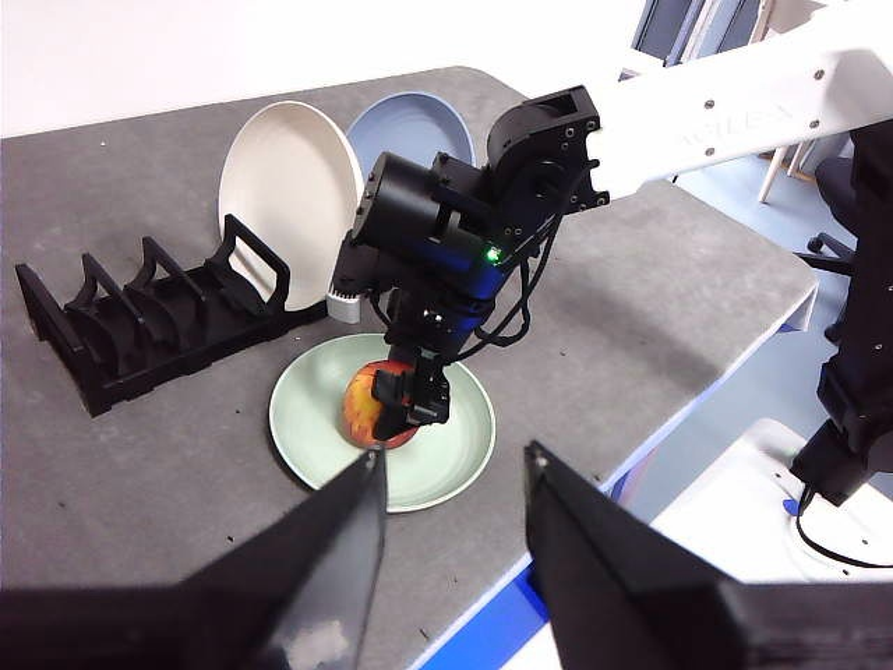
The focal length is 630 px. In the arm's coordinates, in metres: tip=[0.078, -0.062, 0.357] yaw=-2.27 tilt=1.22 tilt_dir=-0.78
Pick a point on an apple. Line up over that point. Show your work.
Apple: pixel (360, 411)
Where the gripper would land: below the picture
Gap right in the picture ≈ -0.020 m
Gap up in the picture ≈ 0.273 m
Picture right, in the arm's axes = (cos(yaw), sin(yaw)) = (cos(-2.27), sin(-2.27)) = (-0.644, -0.765)
Picture up, in the arm's axes = (-sin(yaw), cos(yaw)) = (0.765, -0.644)
Move = gap right × picture right + gap up × picture up = -0.020 × (-0.644, -0.765) + 0.273 × (0.765, -0.644) = (0.222, -0.161) m
Goal = tip + move = (0.078, -0.062) + (0.222, -0.161) = (0.300, -0.223) m
Distance to move = √(0.222² + (-0.161)²) = 0.274 m
Lined up before moving (within 0.02 m)? 0.274 ≥ 0.02, so no
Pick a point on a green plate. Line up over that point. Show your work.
Green plate: pixel (438, 464)
Where the gripper would land: below the picture
Gap right in the picture ≈ 0.054 m
Gap up in the picture ≈ 0.271 m
Picture right, in the arm's axes = (cos(yaw), sin(yaw)) = (cos(-2.27), sin(-2.27)) = (-0.644, -0.765)
Picture up, in the arm's axes = (-sin(yaw), cos(yaw)) = (0.765, -0.644)
Move = gap right × picture right + gap up × picture up = 0.054 × (-0.644, -0.765) + 0.271 × (0.765, -0.644) = (0.173, -0.216) m
Goal = tip + move = (0.078, -0.062) + (0.173, -0.216) = (0.251, -0.278) m
Distance to move = √(0.173² + (-0.216)²) = 0.277 m
Lined up before moving (within 0.02 m)? 0.277 ≥ 0.02, so no
